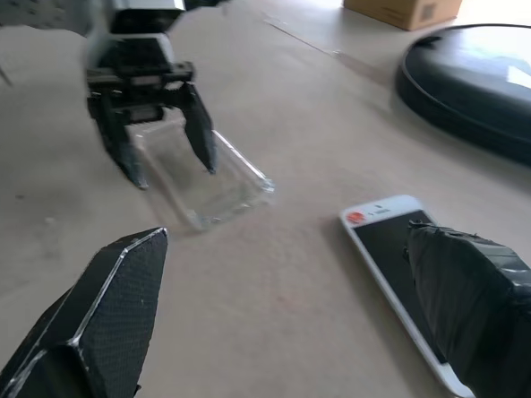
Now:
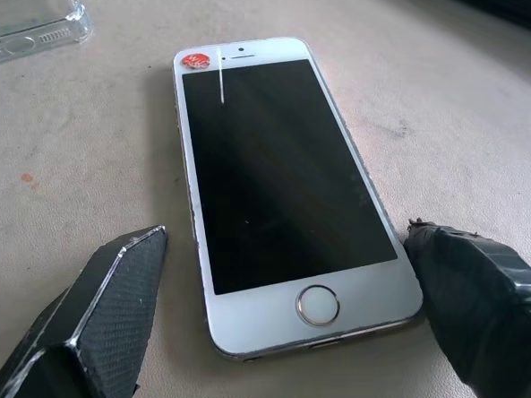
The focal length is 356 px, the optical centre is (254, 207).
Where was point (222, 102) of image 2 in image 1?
[385, 244]
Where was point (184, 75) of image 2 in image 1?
[354, 229]
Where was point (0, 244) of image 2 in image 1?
[286, 341]
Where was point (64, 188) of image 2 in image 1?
[306, 304]
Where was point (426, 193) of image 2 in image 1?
hidden
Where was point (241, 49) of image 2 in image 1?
[378, 206]
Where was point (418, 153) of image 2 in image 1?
hidden
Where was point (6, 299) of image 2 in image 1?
[306, 374]
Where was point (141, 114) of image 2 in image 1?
[331, 252]
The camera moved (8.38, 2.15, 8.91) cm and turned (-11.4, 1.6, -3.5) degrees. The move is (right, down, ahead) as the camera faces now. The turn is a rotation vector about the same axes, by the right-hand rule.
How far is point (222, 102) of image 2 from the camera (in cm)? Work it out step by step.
Match in image 1: (385, 244)
Lens distortion: small
Without the rotation = (385, 244) rotated by (11.4, -1.6, 3.5) degrees = (373, 181)
Shift in x = 373 - 222 = 151 px
Pixels from centre = 373 - 254 = 119 px
Depth = (focal length · move right - pixels from centre · move ahead) / shift = (356 · 8.38 - 119 · 8.91) / 151 = (2983.28 - 1060.29) / 151 = 1922.99 / 151 = 12.7 cm
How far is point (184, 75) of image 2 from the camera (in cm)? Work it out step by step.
Match in image 1: (354, 229)
Lens distortion: small
Without the rotation = (354, 229) rotated by (11.4, -1.6, 3.5) degrees = (345, 164)
Shift in x = 345 - 184 = 161 px
Pixels from centre = 345 - 254 = 91 px
Depth = (focal length · move right - pixels from centre · move ahead) / shift = (356 · 8.38 - 91 · 8.91) / 161 = (2983.28 - 810.81) / 161 = 2172.47 / 161 = 13.5 cm
